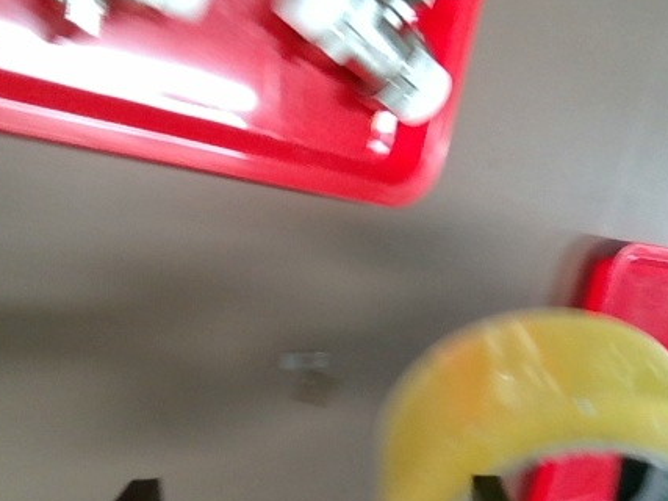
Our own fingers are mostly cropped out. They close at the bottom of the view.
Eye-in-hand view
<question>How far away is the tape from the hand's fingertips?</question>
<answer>6.4 cm</answer>
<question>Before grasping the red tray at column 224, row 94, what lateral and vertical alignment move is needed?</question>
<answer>6.3 cm left, 14.2 cm up</answer>
